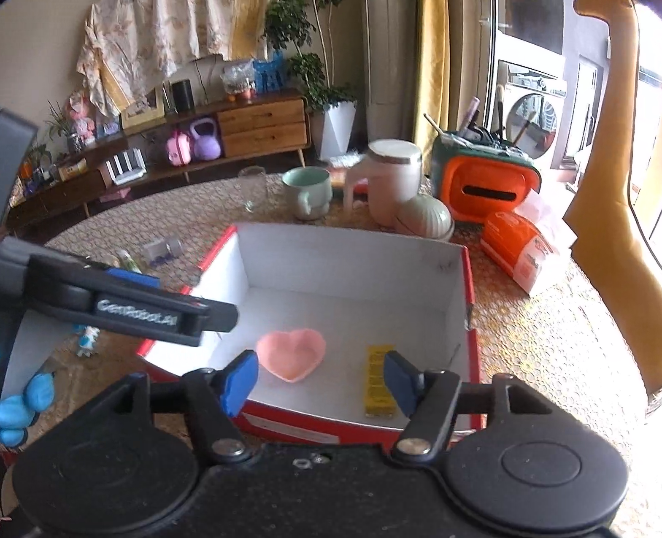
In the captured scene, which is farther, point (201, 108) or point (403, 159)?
point (201, 108)

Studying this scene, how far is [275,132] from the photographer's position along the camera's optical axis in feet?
5.53

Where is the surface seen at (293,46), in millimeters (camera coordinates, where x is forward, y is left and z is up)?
(1545, 213, 1348)

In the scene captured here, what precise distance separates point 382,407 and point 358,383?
0.06 m

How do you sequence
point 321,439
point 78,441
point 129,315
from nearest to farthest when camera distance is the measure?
1. point 78,441
2. point 129,315
3. point 321,439

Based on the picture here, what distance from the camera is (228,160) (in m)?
1.73

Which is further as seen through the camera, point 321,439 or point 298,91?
point 298,91

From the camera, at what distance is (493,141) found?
47.6 centimetres

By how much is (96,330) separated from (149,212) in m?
0.36

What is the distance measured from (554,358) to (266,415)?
1.150 feet

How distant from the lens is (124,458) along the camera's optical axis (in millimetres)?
43

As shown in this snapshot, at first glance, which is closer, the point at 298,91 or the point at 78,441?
the point at 78,441

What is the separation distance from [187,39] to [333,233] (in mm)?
1850

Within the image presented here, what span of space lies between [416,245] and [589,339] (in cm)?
30.2

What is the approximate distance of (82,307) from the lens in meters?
0.09

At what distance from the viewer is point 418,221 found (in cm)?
43.1

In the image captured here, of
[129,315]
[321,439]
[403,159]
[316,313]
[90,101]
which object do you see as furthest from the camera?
[90,101]

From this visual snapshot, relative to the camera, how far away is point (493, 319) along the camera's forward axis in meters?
0.37

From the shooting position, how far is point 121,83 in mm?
1392

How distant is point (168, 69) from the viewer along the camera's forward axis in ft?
4.66

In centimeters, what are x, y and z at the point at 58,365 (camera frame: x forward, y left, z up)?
(32.5, 41.1, -14.0)

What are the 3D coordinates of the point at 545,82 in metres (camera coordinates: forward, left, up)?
(1.356, -1.338, 1.181)

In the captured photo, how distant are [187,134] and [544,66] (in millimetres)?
2251
